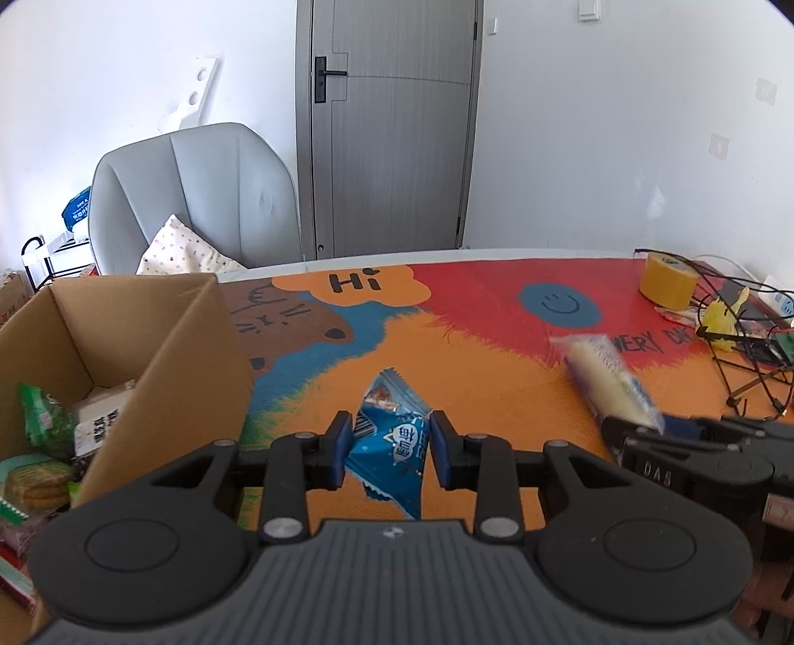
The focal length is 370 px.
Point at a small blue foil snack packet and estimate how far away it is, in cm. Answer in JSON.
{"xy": [392, 442], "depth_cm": 12.5}
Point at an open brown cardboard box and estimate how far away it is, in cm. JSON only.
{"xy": [164, 357], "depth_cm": 12.6}
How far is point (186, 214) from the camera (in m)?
0.698
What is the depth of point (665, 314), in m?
0.367
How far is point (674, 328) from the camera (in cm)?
34.6
